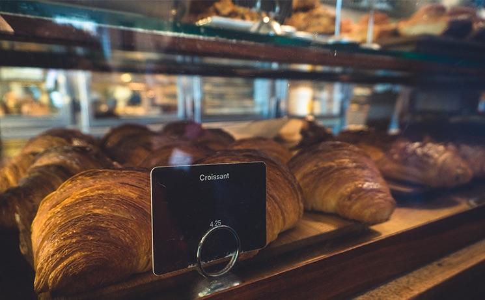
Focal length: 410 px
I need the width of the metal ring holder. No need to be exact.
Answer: 28 mm
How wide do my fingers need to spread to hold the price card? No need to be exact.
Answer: 80 mm
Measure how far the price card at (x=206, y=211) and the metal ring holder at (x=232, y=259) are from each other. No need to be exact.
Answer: 42 mm
